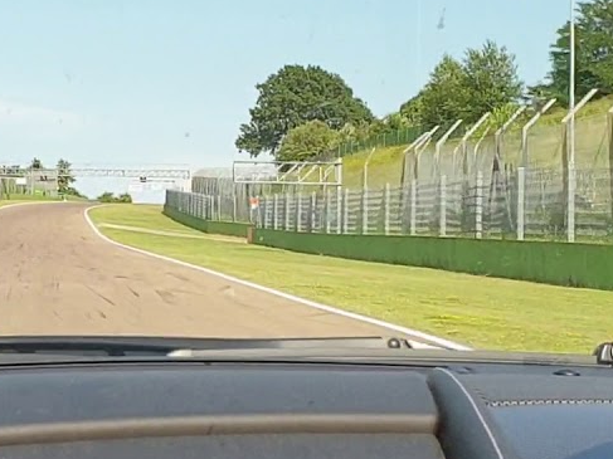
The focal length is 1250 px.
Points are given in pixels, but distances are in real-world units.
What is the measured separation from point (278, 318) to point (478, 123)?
1866 centimetres

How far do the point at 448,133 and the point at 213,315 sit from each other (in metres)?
20.5

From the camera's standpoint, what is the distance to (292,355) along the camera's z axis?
3.39m

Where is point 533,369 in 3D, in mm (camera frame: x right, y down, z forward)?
(544, 341, 3142)

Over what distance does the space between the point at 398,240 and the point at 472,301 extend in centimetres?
1638

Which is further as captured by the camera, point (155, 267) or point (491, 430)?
point (155, 267)

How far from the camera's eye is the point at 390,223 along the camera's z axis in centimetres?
3774

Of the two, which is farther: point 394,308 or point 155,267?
point 155,267

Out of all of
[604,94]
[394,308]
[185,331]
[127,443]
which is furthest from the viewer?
[604,94]

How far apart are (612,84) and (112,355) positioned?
43851 mm

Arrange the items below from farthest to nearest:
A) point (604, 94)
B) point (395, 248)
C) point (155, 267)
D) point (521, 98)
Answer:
point (521, 98)
point (395, 248)
point (604, 94)
point (155, 267)

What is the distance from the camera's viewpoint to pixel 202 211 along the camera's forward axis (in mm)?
74781

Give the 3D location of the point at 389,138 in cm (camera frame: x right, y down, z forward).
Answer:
(258, -288, 4051)

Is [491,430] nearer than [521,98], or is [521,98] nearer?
[491,430]

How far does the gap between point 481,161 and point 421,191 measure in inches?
175

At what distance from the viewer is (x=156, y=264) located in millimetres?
23069

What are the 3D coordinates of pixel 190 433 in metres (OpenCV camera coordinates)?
(-0.20, 0.35, 2.12)

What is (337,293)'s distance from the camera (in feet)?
58.4

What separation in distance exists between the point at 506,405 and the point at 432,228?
31613 millimetres

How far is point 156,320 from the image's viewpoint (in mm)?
11706

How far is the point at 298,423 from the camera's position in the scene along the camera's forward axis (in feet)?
7.09

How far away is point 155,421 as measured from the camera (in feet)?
7.01

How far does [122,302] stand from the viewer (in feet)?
44.6
